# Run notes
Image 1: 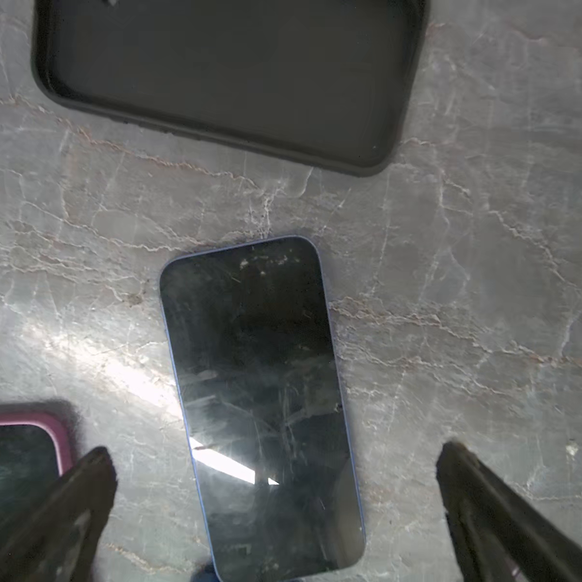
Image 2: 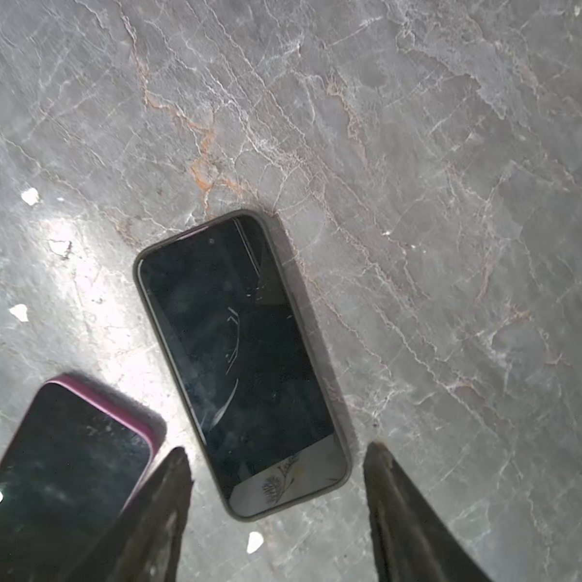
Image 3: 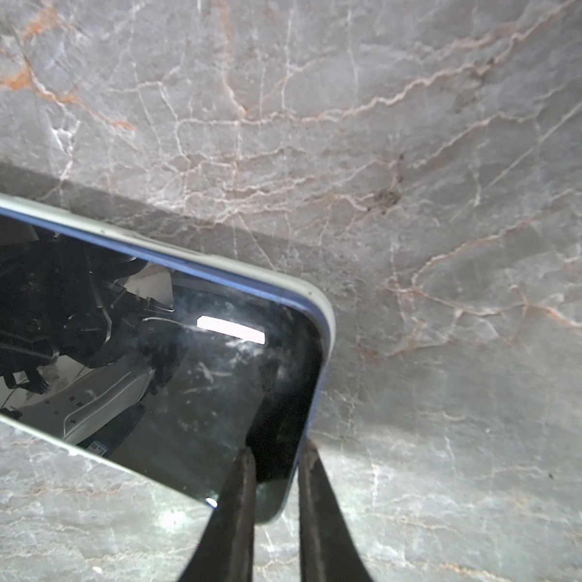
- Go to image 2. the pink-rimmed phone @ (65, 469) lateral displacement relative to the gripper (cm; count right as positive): -11
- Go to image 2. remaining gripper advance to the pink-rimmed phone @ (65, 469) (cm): 6
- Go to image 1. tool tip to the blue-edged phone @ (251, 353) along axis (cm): 5
